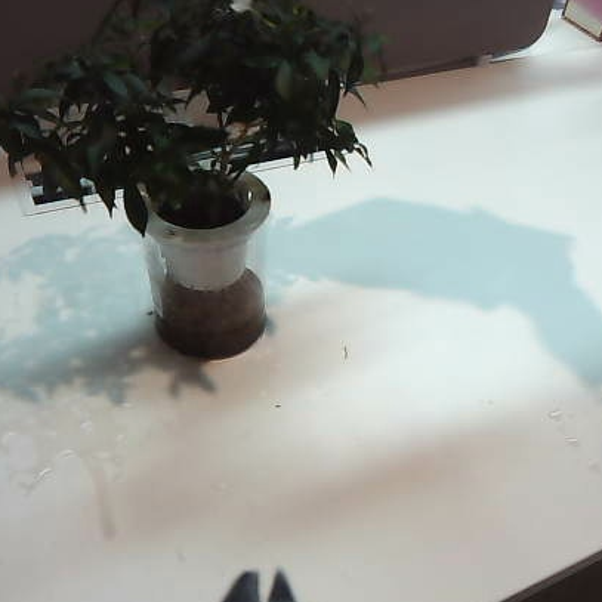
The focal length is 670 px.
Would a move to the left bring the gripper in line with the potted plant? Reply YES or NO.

YES

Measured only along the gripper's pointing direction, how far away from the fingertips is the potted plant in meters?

0.387

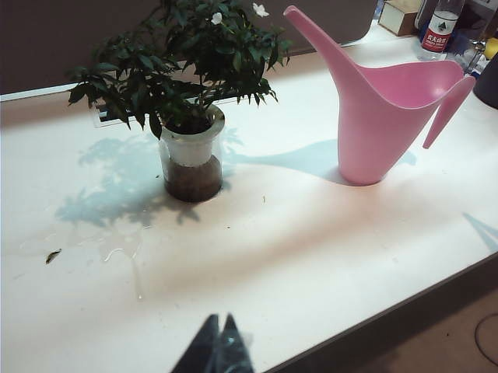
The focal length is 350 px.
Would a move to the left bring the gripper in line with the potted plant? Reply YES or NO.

YES

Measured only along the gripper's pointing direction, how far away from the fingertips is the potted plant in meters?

0.394

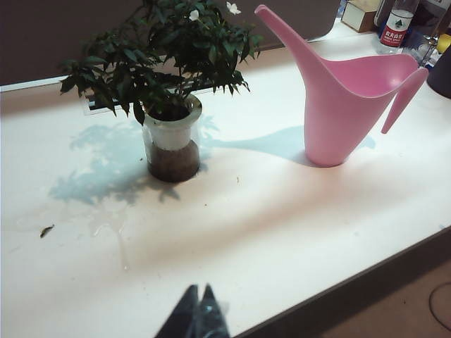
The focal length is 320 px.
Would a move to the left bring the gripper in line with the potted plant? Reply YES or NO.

YES

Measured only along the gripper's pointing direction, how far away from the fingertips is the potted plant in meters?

0.391

